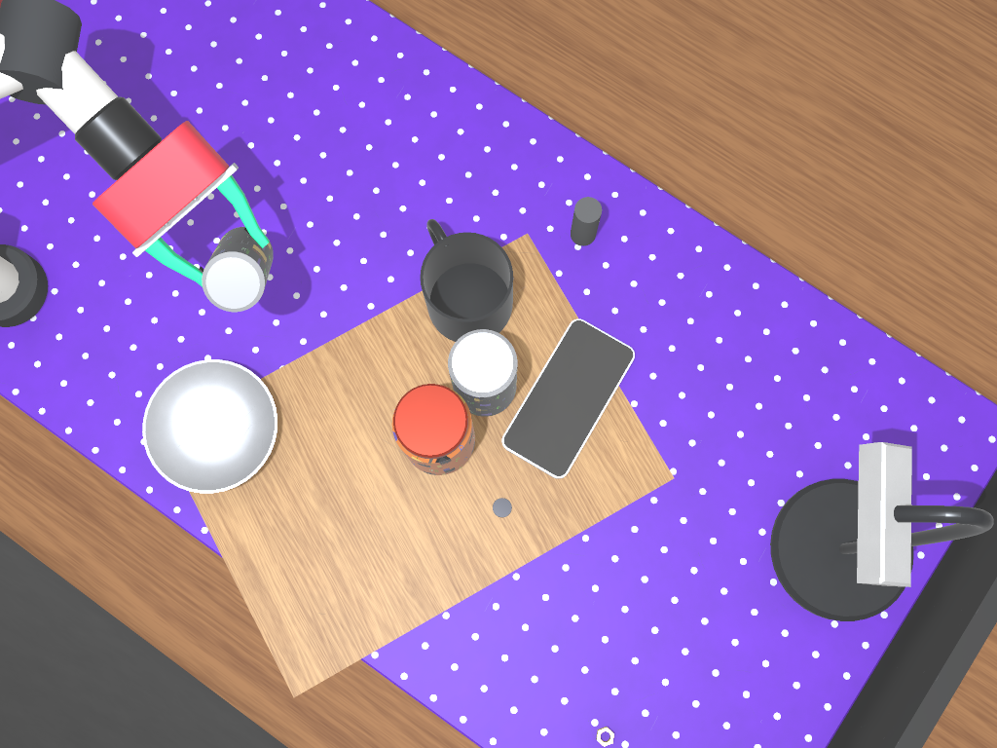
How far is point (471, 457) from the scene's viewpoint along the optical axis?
3.689 feet

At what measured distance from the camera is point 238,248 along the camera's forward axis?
93.6 cm

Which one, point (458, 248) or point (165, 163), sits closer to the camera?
point (165, 163)

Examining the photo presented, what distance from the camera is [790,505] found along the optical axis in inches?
43.16

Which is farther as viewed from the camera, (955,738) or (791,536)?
(955,738)

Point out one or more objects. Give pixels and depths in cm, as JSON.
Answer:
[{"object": "bowl", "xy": [209, 426], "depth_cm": 112.9}, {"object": "jar", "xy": [434, 429], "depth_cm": 99.4}]

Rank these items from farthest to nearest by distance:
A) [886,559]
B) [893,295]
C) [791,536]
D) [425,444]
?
[893,295]
[791,536]
[425,444]
[886,559]

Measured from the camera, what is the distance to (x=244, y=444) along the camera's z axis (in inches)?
44.29

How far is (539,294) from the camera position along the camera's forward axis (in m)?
1.158

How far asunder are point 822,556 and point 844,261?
113.4 centimetres

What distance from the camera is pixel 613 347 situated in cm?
113.8

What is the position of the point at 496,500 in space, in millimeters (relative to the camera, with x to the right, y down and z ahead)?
(-3, 130, 1116)

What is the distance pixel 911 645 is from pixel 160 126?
96.4 centimetres

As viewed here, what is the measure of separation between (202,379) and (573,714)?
0.512 m

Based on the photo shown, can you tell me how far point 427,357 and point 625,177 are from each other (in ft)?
0.964

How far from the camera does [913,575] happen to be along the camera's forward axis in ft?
3.602

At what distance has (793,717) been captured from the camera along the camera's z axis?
1072mm

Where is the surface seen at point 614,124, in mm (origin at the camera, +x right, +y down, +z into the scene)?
(231, -496, 2147)
